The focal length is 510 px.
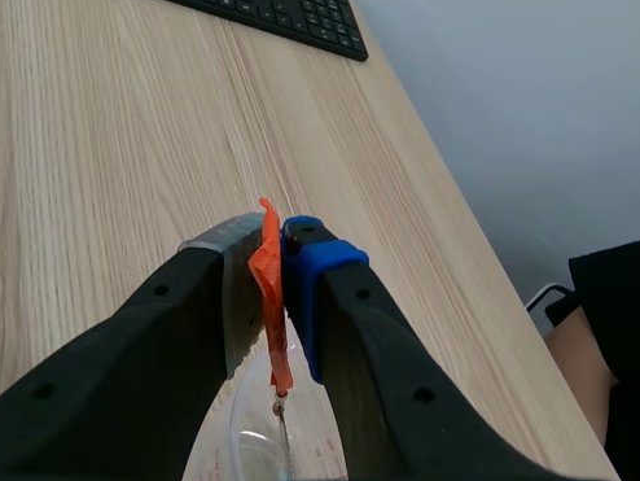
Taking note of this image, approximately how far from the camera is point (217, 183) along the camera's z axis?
34.2 centimetres

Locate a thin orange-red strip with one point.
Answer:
[275, 315]

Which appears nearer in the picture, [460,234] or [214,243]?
[214,243]

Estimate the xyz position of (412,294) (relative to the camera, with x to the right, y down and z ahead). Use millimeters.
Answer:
(71, 41, 389)

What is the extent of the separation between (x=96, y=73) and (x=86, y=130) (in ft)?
0.177

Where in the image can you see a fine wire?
(283, 424)

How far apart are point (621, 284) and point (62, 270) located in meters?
0.524

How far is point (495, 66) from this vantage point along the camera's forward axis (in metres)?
0.646

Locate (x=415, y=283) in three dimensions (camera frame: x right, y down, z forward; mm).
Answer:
(74, 33, 398)

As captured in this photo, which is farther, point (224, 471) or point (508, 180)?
point (508, 180)

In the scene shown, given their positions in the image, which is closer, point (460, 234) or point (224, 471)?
point (224, 471)

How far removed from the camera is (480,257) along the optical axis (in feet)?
1.534

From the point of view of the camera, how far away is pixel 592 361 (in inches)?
21.54

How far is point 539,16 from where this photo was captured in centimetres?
59.4

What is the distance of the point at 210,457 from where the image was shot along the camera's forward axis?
242 mm

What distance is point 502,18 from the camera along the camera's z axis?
60.8 cm

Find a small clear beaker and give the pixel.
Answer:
[236, 445]

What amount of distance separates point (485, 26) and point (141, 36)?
432 millimetres

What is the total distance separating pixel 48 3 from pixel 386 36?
43.2 cm

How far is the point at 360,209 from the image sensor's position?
41.2cm
